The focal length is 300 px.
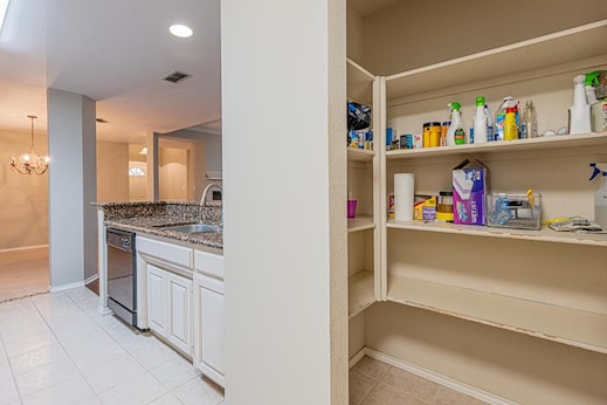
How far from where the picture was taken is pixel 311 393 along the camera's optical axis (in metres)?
1.12

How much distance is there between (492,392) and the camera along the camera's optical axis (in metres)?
1.73

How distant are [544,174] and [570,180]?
0.09 metres

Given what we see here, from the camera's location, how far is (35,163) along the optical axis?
525 cm

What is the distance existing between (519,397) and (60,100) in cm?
486

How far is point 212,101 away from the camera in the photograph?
12.9 ft

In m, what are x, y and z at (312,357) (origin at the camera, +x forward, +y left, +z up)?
(1.12, -0.03, -0.56)

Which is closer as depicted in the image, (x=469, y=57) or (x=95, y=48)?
(x=469, y=57)

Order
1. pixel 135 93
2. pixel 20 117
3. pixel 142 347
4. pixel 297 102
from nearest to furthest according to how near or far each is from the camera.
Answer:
1. pixel 297 102
2. pixel 142 347
3. pixel 135 93
4. pixel 20 117

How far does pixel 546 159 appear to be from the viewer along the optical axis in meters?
1.52

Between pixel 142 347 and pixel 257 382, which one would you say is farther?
pixel 142 347

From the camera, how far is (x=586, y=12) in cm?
142

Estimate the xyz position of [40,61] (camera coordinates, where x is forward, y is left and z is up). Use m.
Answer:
(2.51, 2.43, 1.30)

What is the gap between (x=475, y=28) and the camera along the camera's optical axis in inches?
66.4

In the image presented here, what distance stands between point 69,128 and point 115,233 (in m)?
1.83

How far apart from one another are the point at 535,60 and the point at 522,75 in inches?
5.4

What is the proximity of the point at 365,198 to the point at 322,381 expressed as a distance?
1.25 metres

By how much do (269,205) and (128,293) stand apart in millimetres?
1987

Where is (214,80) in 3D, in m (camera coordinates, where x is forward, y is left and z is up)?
(3.19, 1.00, 1.36)

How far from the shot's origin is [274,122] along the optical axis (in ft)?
3.88

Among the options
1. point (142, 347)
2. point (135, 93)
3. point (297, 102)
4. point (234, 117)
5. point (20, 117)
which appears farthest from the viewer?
point (20, 117)

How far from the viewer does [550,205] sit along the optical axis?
152 cm

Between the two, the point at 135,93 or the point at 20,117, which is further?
the point at 20,117
